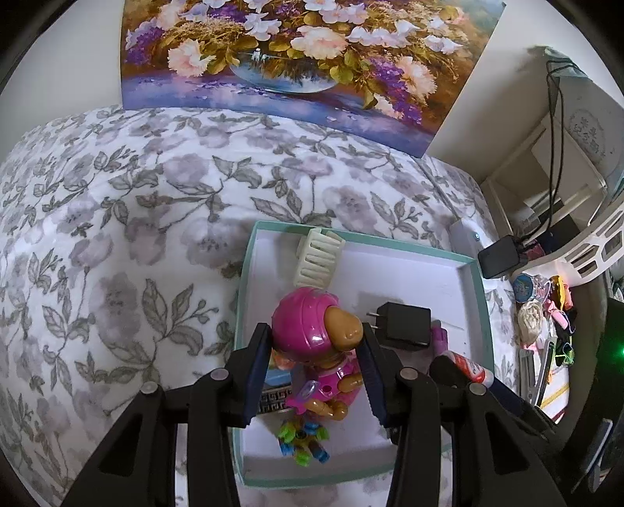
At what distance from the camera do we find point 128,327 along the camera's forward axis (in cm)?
17.0

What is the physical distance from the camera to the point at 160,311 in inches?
7.34

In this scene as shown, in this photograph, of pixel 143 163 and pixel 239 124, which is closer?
pixel 143 163

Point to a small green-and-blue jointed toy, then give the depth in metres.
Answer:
(302, 439), 0.144 metres

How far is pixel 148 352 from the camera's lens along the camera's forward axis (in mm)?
169

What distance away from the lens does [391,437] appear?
6.87 inches

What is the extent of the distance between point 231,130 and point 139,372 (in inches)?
13.03

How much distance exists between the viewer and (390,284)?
0.256m

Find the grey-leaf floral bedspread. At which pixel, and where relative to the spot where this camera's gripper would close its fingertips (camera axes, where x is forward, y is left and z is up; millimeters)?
[117,242], offset (65, 209, 63)

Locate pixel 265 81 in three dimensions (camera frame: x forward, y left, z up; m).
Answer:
(0.285, 0.071, 0.291)

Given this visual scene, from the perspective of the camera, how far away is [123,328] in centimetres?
16.8

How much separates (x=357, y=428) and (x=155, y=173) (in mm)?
357

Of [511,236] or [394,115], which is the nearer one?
[511,236]

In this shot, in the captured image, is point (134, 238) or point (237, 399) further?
point (134, 238)

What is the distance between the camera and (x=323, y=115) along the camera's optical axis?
1.105ft

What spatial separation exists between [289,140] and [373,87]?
16.4 cm

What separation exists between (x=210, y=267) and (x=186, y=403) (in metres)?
0.169

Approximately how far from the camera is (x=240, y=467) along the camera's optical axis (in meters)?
0.138

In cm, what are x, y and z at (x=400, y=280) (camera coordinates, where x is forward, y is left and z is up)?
(26.1, -10.3, -1.5)
